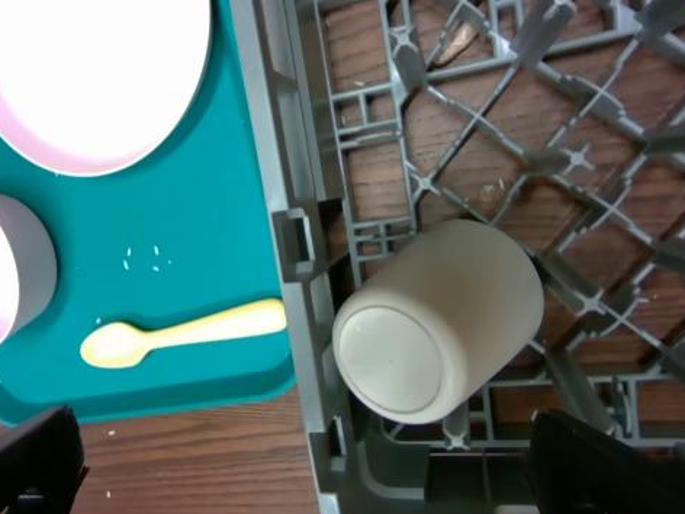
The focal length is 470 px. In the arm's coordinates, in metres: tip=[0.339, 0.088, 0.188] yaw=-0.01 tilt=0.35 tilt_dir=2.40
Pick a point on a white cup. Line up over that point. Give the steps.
White cup: at (441, 317)
Where the gripper would land: (365, 309)
Error right in the image: about 0.027 m
Error up in the image: about 0.002 m
Image right, in the arm's axes = (cos(yaw), sin(yaw)) = (cos(-0.01), sin(-0.01)) = (1.000, -0.010)
Image up, in the arm's axes = (-sin(yaw), cos(yaw)) = (0.010, 1.000)
Move = error right * image right + error up * image up = 0.027 * (1.000, -0.010) + 0.002 * (0.010, 1.000) = (0.027, 0.002) m
Goal = tip + move = (0.339, 0.088) + (0.027, 0.002) = (0.366, 0.090) m
Length of the move = sqrt(0.027^2 + 0.002^2) = 0.027 m
Already lined up (within 0.02 m)? 0.027 >= 0.02, so no
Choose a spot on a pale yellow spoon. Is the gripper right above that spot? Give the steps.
Pale yellow spoon: at (119, 343)
Where the gripper would land: (365, 309)
Error right in the image: about -0.185 m
Error up in the image: about -0.071 m
Image right, in the arm's axes = (cos(yaw), sin(yaw)) = (cos(-0.01), sin(-0.01)) = (1.000, -0.010)
Image up, in the arm's axes = (-sin(yaw), cos(yaw)) = (0.010, 1.000)
Move = error right * image right + error up * image up = -0.185 * (1.000, -0.010) + (-0.071) * (0.010, 1.000) = (-0.186, -0.069) m
Goal = tip + move = (0.339, 0.088) + (-0.186, -0.069) = (0.153, 0.019) m
Length of the move = sqrt((-0.186)^2 + (-0.069)^2) = 0.198 m
Lined up (within 0.02 m)? 0.198 >= 0.02, so no
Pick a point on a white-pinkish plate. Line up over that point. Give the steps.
White-pinkish plate: at (83, 67)
Where the gripper would land: (365, 309)
Error right in the image: about -0.206 m
Error up in the image: about 0.116 m
Image right, in the arm's axes = (cos(yaw), sin(yaw)) = (cos(-0.01), sin(-0.01)) = (1.000, -0.010)
Image up, in the arm's axes = (-sin(yaw), cos(yaw)) = (0.010, 1.000)
Move = error right * image right + error up * image up = -0.206 * (1.000, -0.010) + 0.116 * (0.010, 1.000) = (-0.205, 0.118) m
Goal = tip + move = (0.339, 0.088) + (-0.205, 0.118) = (0.134, 0.206) m
Length of the move = sqrt((-0.205)^2 + 0.118^2) = 0.237 m
Already lined up (within 0.02 m)? 0.237 >= 0.02, so no
